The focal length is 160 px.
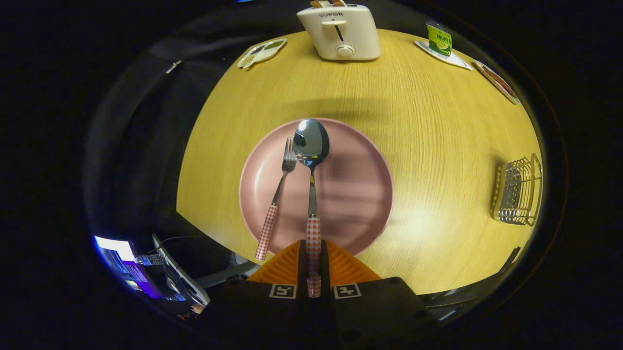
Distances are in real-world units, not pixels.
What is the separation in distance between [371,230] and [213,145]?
14.04 inches

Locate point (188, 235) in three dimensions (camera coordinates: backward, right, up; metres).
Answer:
(-0.665, -0.750, -0.367)

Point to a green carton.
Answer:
(439,40)

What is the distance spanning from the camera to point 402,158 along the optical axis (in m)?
0.18

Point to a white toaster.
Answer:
(340, 31)

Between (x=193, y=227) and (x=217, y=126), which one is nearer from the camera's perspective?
(x=217, y=126)

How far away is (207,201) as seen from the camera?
0.28 m

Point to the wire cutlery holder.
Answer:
[518,190]

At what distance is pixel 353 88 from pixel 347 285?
11.36 inches

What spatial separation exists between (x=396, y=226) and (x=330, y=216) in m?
0.09

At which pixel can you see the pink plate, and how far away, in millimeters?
(360, 194), 192 millimeters

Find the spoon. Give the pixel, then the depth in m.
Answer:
(311,165), 0.188 m

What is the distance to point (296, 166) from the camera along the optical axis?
0.732ft

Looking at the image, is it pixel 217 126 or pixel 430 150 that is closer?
pixel 430 150

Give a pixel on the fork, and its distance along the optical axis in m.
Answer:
(278,194), 0.221 m

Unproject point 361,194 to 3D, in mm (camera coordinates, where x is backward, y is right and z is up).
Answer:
(-191, 57, -19)

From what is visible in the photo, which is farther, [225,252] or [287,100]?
[225,252]

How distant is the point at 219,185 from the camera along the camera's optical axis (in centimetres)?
27.2

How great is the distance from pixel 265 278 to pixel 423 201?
196 millimetres

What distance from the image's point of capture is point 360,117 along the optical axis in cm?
20.9

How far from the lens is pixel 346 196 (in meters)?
0.20

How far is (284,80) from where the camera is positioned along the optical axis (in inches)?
10.58

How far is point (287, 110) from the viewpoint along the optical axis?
250mm
